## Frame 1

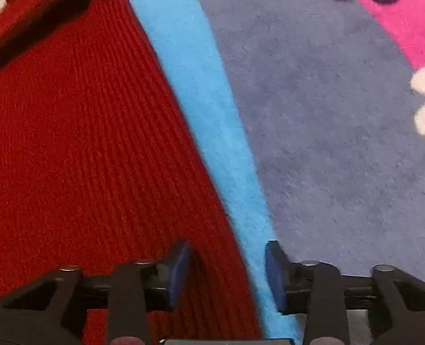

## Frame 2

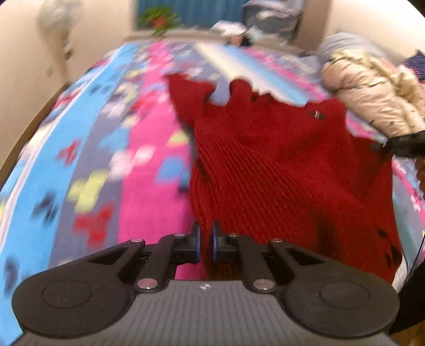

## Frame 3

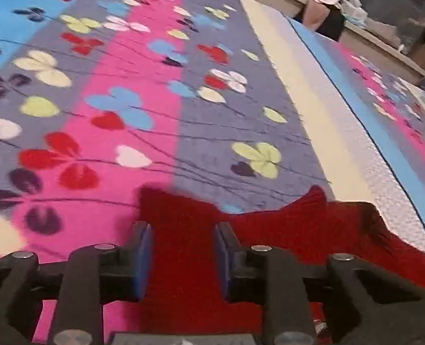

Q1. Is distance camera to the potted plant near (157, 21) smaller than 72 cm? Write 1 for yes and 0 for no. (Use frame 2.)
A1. 0

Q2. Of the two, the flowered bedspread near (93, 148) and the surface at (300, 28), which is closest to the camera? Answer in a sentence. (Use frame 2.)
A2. The flowered bedspread near (93, 148) is nearer.

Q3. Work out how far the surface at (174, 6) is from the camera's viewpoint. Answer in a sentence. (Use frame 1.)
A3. That's 29.7 cm.

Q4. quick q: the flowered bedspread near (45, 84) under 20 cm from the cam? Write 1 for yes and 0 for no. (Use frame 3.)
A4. 0

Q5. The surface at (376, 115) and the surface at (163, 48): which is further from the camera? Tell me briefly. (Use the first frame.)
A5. The surface at (163, 48), by depth.

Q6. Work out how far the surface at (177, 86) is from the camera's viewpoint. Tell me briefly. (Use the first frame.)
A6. About 24.4 cm.

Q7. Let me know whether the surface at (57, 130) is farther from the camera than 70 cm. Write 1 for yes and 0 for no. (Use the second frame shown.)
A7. 0

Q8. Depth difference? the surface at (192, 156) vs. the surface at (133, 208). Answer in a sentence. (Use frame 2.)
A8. I'd say 8.4 cm.

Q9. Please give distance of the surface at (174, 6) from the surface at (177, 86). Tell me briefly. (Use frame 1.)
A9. Somewhere around 11.0 cm.

